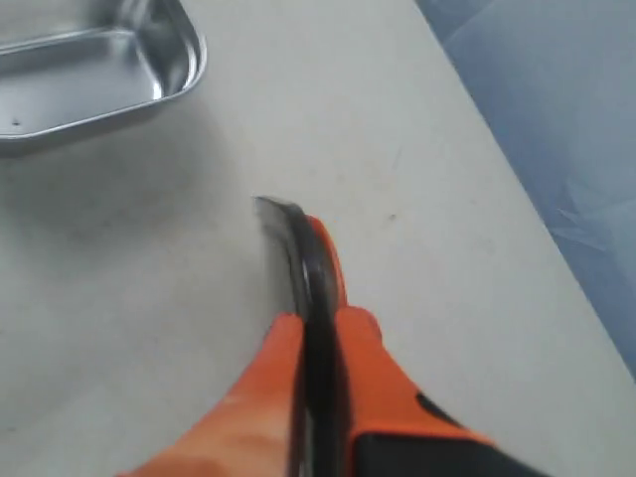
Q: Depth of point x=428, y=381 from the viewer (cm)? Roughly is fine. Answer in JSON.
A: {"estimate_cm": 39}
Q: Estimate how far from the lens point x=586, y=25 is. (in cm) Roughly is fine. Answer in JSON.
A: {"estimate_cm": 46}
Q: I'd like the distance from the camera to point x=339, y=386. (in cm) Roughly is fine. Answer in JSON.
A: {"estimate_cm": 10}
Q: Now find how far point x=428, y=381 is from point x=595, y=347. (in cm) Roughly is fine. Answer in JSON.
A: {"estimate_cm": 23}
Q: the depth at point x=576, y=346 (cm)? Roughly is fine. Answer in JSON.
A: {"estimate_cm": 49}
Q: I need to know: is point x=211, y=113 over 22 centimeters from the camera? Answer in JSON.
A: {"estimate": true}
